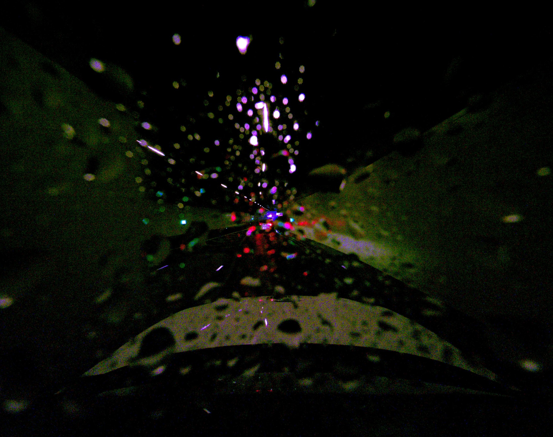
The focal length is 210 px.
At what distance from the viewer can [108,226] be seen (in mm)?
2544

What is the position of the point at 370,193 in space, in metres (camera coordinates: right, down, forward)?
(2.66, -0.69, 6.07)

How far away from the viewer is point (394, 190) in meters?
4.88

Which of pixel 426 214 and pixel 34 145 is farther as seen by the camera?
pixel 426 214

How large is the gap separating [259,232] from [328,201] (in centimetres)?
1267

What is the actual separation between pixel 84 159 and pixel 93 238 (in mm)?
865

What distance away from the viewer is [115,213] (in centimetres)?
266

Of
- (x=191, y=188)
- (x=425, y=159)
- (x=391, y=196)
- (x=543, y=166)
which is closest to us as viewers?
(x=543, y=166)

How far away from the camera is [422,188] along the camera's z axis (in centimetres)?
394

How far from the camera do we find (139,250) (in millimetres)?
3031

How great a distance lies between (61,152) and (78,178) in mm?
270

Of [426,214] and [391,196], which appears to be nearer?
[426,214]

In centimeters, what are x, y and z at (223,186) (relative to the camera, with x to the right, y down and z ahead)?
(-601, -321, 2182)

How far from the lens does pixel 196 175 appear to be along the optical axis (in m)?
15.6

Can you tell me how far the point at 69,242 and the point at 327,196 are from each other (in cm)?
972

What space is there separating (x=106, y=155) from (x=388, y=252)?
5.75 metres

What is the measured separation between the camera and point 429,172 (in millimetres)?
3715

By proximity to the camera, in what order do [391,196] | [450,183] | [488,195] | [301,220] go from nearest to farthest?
[488,195] → [450,183] → [391,196] → [301,220]

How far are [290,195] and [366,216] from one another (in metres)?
14.6

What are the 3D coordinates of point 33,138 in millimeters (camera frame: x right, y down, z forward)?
(-2171, -684, 1822)

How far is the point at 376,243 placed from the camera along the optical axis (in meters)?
5.85

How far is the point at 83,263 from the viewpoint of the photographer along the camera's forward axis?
2.23 m
